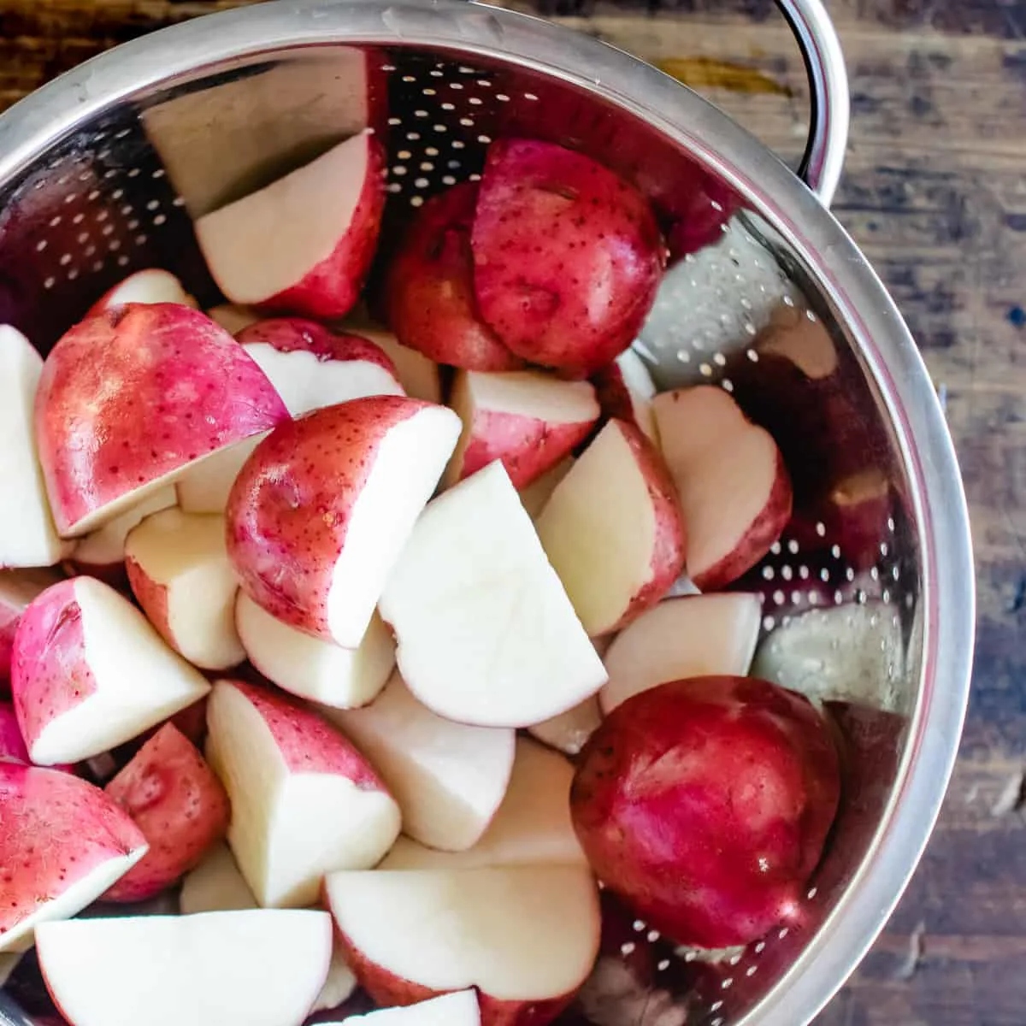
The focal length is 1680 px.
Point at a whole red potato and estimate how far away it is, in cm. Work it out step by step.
Location: (708, 804)
Endpoints: (652, 928), (765, 681)
Span in pixels = √((765 − 652)² + (928 − 681)²) = 272 px
True span ≈ 6.0 cm
Depth = focal length × true span ÷ span in pixels = 1680 × 6.0 ÷ 272 = 37.1 cm
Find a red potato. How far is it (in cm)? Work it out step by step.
Location: (486, 612)
Endpoints: (443, 493), (527, 725)
Span in pixels = √((527 − 443)² + (725 − 493)²) = 247 px
True span ≈ 5.6 cm
Depth = focal length × true span ÷ span in pixels = 1680 × 5.6 ÷ 247 = 38.1 cm
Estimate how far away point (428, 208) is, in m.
0.41
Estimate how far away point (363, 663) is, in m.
0.39
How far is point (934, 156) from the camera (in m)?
0.45
